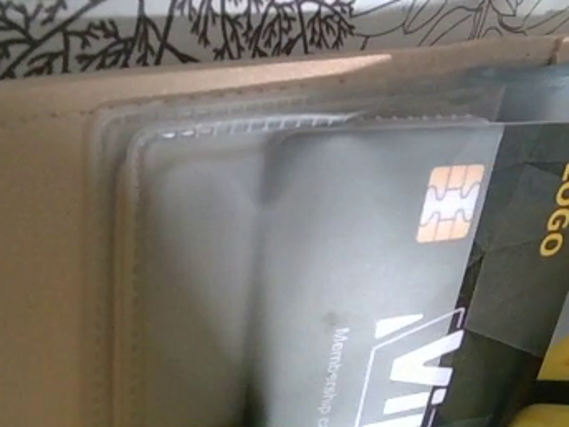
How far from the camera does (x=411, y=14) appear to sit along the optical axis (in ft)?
0.300

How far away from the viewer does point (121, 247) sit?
2.74 inches

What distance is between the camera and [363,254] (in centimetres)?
8.4

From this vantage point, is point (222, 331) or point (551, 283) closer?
point (222, 331)

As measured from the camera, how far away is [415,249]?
8.7 cm

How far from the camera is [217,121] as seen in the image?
0.230 ft

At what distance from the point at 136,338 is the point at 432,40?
60 mm

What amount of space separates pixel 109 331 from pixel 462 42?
2.64 inches

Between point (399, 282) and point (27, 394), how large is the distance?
4.9 centimetres

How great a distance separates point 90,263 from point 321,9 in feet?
0.138

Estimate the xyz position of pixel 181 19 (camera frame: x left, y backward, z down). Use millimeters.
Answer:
(11, -69, -21)

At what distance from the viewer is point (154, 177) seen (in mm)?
68

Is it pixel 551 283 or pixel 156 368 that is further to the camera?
pixel 551 283

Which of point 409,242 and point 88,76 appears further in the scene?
point 409,242

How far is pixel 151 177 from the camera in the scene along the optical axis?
0.068 m

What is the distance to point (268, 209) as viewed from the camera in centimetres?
7.7

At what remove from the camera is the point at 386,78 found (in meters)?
0.084

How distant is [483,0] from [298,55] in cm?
3.8

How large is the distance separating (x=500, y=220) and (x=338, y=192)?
26mm

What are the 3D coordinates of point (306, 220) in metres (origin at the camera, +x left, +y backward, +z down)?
(-0.003, -0.079, 0.001)

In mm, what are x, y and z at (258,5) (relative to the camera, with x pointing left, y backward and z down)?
(3, -75, -24)
